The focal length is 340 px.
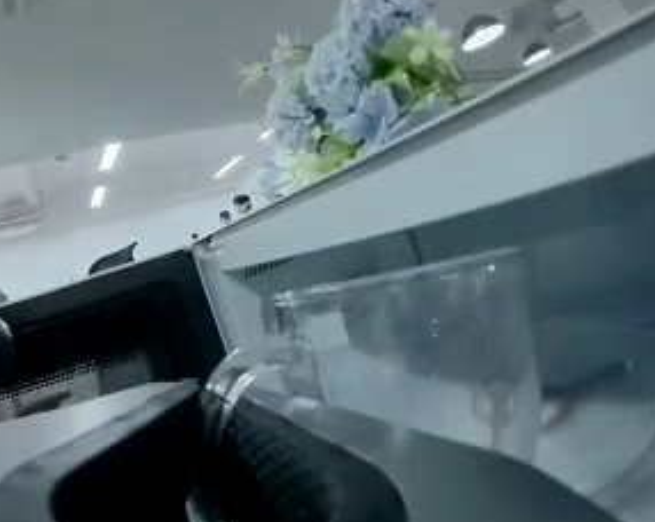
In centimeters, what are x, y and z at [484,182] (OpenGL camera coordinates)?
(4.7, 2.2, -10.2)

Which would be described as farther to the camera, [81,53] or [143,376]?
[81,53]

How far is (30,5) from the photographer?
1.443 m

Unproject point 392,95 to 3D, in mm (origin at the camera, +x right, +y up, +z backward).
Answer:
(32, 72, -147)

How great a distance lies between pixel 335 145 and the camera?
17.7cm

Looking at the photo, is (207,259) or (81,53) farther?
(81,53)

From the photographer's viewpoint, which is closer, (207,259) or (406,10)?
(406,10)

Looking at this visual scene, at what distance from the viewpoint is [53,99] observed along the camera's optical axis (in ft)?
5.968

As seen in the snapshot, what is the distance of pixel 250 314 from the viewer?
28.2 centimetres

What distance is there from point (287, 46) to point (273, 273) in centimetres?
18.4

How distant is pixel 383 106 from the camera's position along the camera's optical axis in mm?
150

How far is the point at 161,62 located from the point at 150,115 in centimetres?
46.8

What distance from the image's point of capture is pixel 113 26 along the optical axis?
192.2 cm

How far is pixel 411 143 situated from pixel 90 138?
283.6 centimetres

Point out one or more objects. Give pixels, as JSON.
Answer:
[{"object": "clear glass cup", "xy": [427, 362]}]

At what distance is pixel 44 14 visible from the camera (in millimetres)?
1537

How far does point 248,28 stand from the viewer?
271.0 centimetres

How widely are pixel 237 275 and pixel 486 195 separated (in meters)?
0.209
